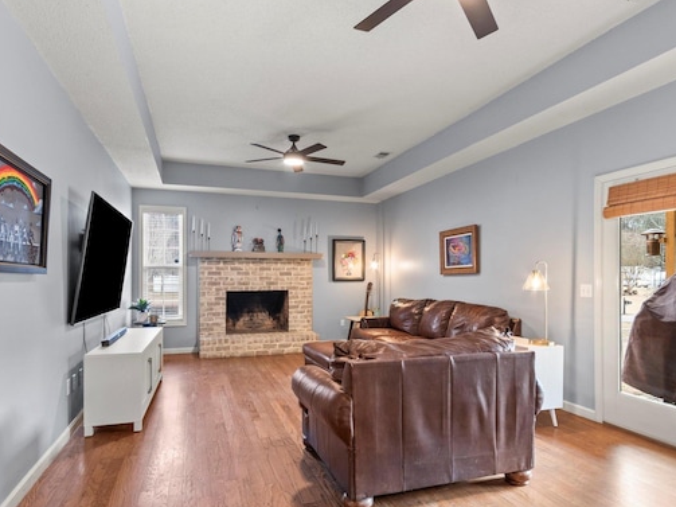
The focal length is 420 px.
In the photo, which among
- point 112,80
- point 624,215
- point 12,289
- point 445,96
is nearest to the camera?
point 12,289

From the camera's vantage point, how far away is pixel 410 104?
4.22 meters

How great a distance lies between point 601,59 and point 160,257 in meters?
5.99

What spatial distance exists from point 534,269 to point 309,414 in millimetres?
2718

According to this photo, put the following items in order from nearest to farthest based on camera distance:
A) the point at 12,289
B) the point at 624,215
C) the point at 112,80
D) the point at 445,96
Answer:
the point at 12,289 → the point at 112,80 → the point at 624,215 → the point at 445,96

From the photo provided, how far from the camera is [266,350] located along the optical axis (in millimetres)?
6593

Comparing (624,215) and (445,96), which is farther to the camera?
(445,96)

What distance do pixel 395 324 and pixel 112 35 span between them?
15.4 feet

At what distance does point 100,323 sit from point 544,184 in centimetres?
471

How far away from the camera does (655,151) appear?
3.22 m

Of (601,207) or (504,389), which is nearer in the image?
(504,389)

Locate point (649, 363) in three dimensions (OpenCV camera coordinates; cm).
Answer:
(239, 85, 325)

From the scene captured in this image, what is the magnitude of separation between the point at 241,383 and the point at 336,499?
2.70 metres

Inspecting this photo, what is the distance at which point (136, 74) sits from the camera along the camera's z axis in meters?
3.33

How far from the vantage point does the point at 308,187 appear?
692 centimetres

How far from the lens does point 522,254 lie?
4.46 metres

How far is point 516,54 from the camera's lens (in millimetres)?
3282

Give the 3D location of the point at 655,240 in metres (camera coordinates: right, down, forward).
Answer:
(2.42, -0.10, 3.25)

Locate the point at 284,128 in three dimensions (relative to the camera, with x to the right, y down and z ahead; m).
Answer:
(-0.63, -1.45, 4.85)

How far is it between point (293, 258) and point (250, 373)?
2.25 metres

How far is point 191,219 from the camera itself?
21.7 ft

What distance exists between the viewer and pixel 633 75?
297 centimetres

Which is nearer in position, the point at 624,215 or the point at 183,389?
the point at 624,215
